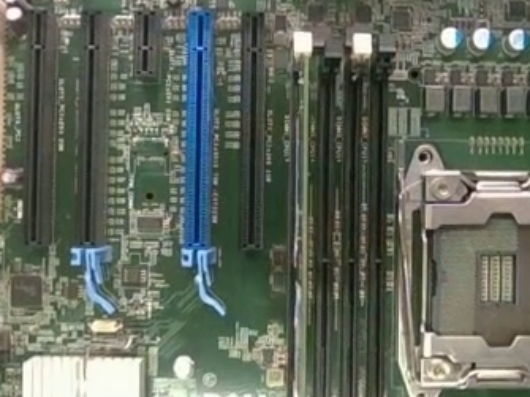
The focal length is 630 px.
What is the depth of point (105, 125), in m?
0.243
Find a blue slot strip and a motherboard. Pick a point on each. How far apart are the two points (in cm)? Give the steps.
Blue slot strip: pixel (195, 245), depth ≈ 23.6 cm
Motherboard: pixel (344, 158), depth ≈ 24.4 cm
Gap across the image ≈ 6.6 cm
Depth gap = 24.4 − 23.6 = 0.8 cm
Distance = √(gap across the image² + depth gap²) = √(6.6² + 0.8²) = 6.6 cm
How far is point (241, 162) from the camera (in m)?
0.244
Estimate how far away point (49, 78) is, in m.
0.242
